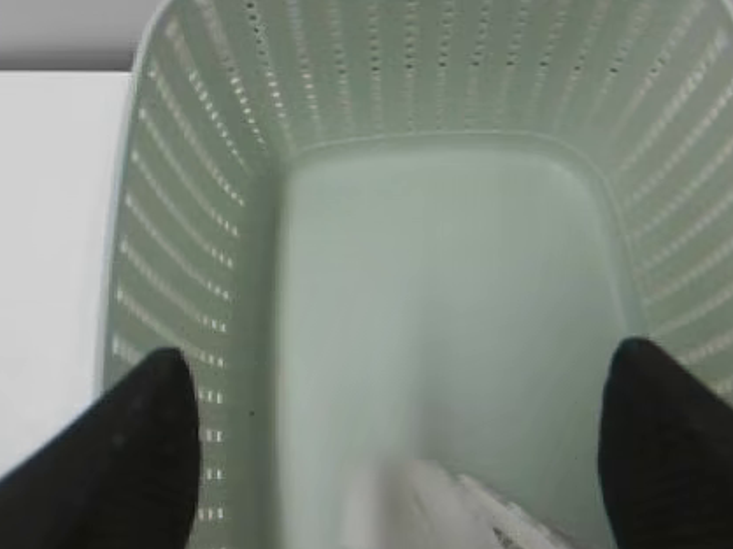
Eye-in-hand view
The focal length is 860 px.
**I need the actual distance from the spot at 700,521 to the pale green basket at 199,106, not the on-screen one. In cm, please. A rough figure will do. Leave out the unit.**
17

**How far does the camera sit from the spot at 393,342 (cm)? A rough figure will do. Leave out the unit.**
26

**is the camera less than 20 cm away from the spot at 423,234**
nope

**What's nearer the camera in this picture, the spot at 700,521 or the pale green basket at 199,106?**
spot at 700,521

